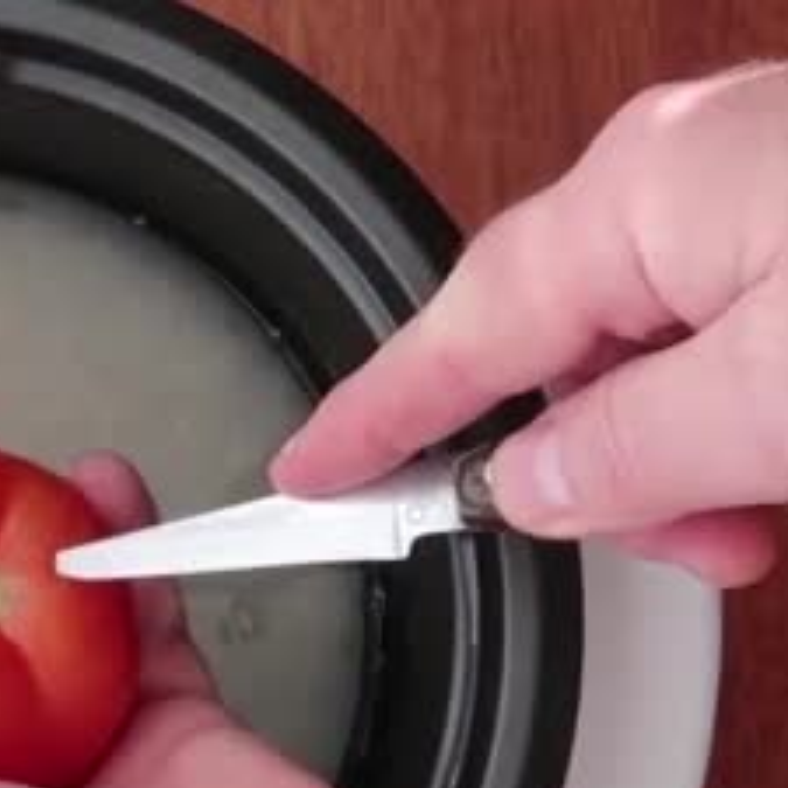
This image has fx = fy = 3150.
<question>At what distance from the camera does the knife appear? Tell me briefly.</question>
<answer>It's roughly 24.0 inches from the lens.</answer>
